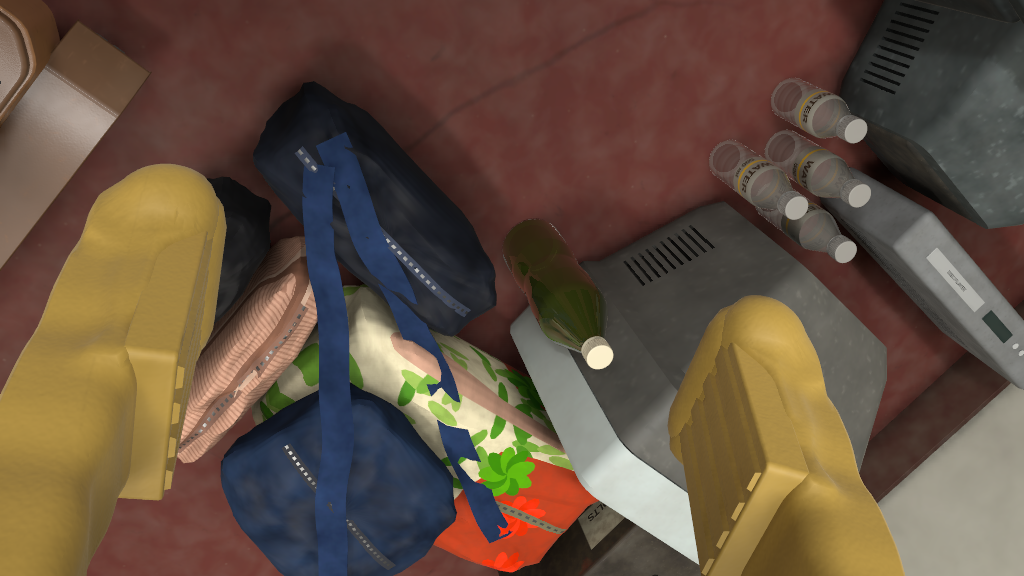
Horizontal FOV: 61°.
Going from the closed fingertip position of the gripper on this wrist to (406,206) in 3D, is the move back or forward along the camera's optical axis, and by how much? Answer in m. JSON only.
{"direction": "forward", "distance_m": 0.876}

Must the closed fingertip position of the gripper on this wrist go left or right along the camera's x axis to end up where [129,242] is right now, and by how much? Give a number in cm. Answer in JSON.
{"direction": "left", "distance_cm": 4.0}

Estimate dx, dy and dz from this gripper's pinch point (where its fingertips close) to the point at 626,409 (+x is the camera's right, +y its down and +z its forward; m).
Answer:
(0.138, 0.134, 0.866)

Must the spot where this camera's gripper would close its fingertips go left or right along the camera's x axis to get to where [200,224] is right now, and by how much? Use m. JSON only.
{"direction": "left", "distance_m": 0.034}

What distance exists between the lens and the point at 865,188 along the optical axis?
1.108m

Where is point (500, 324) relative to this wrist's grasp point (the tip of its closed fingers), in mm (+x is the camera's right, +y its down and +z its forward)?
(-10, 50, 1175)

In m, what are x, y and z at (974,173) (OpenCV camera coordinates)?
(0.580, -0.144, 1.098)

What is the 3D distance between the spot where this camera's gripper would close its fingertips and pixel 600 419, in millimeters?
900

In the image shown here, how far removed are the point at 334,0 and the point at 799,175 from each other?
0.650m

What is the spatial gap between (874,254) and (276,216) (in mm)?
894

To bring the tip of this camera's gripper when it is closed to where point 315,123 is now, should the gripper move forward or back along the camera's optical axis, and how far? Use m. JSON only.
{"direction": "forward", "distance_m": 0.826}

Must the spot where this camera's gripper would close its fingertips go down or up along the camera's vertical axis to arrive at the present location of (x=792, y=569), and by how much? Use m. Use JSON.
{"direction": "down", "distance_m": 0.028}

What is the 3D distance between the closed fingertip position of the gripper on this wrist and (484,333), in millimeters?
1177

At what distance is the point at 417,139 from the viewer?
1155 millimetres

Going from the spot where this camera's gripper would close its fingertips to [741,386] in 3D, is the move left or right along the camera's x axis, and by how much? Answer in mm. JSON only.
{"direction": "right", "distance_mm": 39}

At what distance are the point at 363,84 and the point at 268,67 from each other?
0.117 meters

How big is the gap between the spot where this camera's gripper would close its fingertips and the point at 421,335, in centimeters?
96.9

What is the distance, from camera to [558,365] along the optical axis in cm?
114.3

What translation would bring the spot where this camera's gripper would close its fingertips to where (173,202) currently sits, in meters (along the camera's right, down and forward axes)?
(-0.037, -0.016, -0.022)

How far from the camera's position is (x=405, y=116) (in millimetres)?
1138
